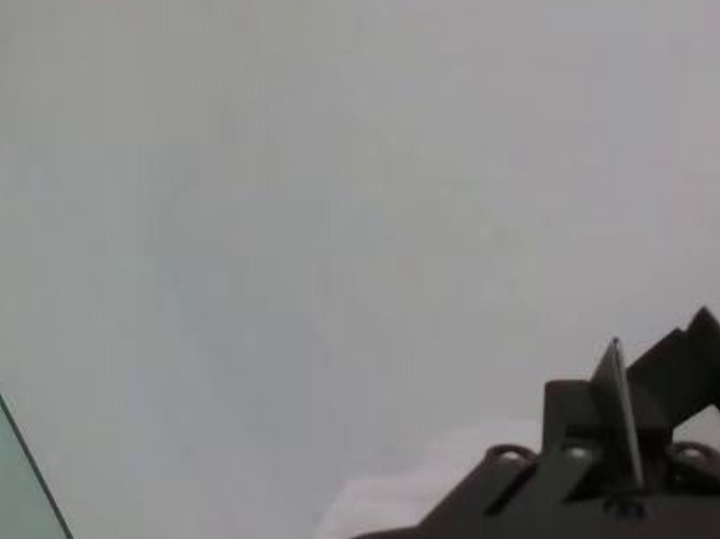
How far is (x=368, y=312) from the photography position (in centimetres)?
34.2

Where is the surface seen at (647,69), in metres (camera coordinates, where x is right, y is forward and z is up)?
(0.058, 0.215, 0.040)

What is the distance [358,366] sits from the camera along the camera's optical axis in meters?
0.363

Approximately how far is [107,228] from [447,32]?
0.331 m

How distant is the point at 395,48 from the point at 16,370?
2.317ft

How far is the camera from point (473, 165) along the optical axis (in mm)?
271

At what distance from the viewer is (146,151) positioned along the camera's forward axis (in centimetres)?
46.4

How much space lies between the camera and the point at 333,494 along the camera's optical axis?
0.413 metres

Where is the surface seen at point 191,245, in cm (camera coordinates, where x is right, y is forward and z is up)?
(-7.3, 45.5, 1.0)

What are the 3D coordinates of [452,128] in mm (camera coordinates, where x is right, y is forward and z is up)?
(24, 273, 36)

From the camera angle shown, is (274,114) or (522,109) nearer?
(522,109)

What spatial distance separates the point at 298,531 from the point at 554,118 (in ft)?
0.893

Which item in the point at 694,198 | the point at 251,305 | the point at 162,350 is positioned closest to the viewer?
the point at 694,198

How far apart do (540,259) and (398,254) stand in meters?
0.063

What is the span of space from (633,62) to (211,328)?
0.289m

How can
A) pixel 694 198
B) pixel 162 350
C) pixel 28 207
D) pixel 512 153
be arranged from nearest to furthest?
pixel 694 198 → pixel 512 153 → pixel 162 350 → pixel 28 207

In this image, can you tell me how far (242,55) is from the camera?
354 mm

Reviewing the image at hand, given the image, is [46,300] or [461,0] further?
[46,300]

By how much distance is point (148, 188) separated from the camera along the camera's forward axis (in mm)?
478

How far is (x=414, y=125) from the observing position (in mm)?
286

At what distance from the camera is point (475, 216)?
0.911 feet

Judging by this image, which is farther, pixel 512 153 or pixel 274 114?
pixel 274 114

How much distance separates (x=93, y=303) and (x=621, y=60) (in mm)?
457
